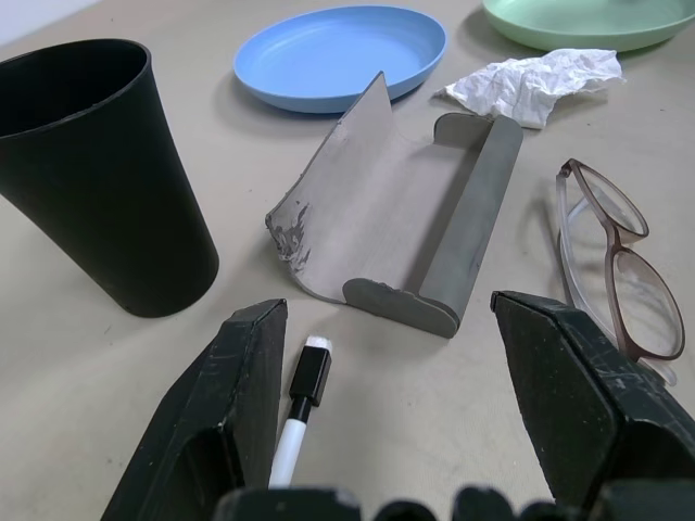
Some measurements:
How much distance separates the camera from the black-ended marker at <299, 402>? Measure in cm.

Somewhere near 18.2 cm.

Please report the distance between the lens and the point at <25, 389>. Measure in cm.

Roughly 20.9 cm from the viewpoint.

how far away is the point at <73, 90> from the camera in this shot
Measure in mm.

About 183 mm.

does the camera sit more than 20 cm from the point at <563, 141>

yes

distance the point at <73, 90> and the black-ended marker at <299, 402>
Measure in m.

Somewhere around 0.167 m.

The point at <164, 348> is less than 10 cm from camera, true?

no

